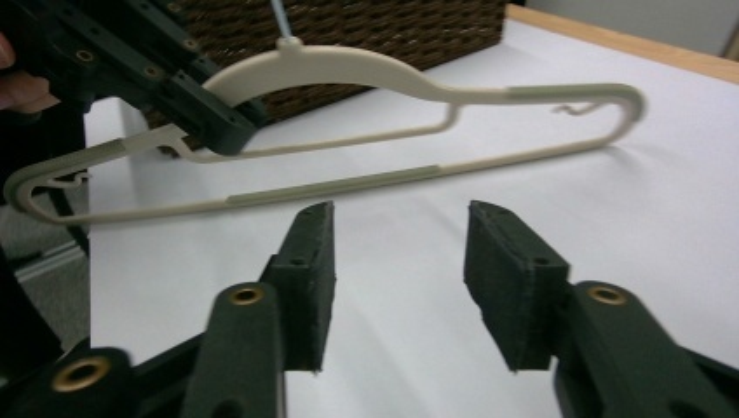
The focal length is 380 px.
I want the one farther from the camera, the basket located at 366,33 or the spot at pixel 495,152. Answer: the basket located at 366,33
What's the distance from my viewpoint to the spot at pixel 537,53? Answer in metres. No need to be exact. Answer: approx. 0.40 m
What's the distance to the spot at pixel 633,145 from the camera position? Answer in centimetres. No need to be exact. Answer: approx. 27 cm
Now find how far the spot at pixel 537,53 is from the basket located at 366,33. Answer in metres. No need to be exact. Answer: approx. 0.19 m
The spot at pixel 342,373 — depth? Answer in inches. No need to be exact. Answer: approx. 7 in
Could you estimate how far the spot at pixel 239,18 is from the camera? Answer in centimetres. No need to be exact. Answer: approx. 28 cm
